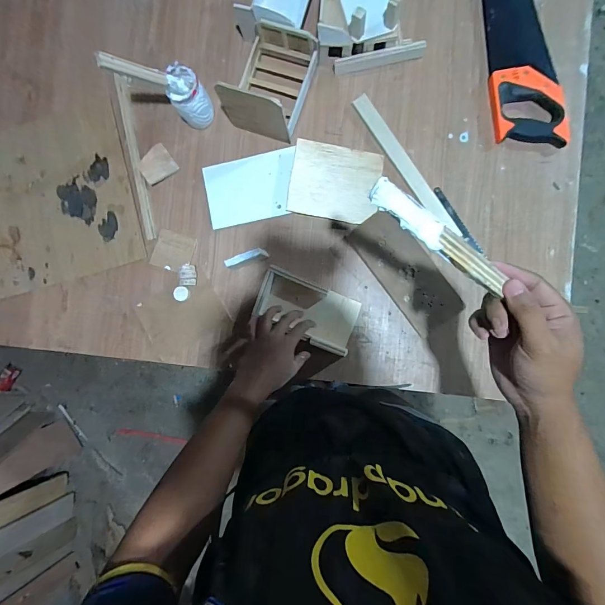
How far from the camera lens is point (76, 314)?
686 millimetres

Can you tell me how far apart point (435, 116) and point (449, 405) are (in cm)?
105.7

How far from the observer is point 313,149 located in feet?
2.050

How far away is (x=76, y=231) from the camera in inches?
26.91

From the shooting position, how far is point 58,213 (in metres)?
0.688

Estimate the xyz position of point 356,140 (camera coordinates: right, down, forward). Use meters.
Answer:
(0.100, -0.301, 0.638)

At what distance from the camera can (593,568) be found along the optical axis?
291mm

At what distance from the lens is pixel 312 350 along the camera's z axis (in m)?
0.589

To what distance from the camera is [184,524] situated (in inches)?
14.20

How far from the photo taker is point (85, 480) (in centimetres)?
138.9

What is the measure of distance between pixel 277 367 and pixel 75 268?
0.475 meters

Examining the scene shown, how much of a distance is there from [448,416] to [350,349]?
2.990 ft

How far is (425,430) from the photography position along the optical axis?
473 mm

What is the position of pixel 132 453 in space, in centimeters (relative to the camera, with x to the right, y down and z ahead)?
(-71.1, 63.2, 143.7)

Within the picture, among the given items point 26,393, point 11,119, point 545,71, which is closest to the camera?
point 545,71

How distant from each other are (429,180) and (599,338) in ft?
3.812

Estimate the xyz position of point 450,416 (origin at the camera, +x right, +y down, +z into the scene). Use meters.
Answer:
(0.571, 0.440, 1.329)

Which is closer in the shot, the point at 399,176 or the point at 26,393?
the point at 399,176

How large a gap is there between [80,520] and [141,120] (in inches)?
60.22

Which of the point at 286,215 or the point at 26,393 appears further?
the point at 26,393

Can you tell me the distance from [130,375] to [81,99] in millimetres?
1040

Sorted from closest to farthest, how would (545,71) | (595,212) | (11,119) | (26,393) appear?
(545,71) → (11,119) → (595,212) → (26,393)

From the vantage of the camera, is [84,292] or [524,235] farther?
[84,292]
